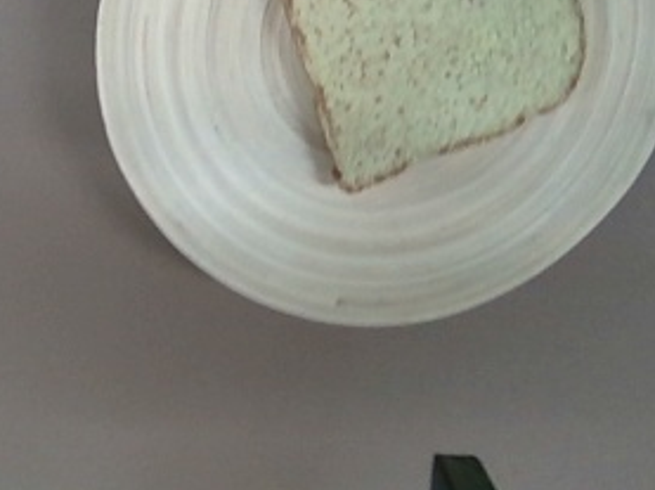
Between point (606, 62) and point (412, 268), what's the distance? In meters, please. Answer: 0.151
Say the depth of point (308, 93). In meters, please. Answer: 0.494
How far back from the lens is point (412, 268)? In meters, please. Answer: 0.529
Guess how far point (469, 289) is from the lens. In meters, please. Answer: 0.532
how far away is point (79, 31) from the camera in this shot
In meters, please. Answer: 0.463
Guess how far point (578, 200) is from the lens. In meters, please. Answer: 0.520
